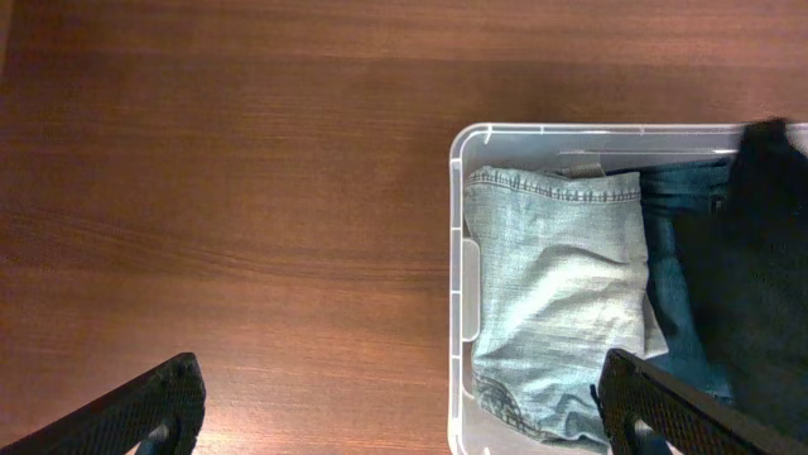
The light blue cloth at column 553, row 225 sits 0.313 m from the gripper's fingertips.
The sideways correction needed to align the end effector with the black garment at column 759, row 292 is 0.290 m to the right.
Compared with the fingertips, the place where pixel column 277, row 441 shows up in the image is lower.
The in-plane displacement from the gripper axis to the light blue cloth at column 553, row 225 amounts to 0.135 m to the right and 0.090 m down.
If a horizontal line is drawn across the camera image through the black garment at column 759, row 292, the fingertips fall below it.
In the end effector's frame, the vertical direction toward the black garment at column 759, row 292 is down.
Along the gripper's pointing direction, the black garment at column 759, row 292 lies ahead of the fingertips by 0.206 m.
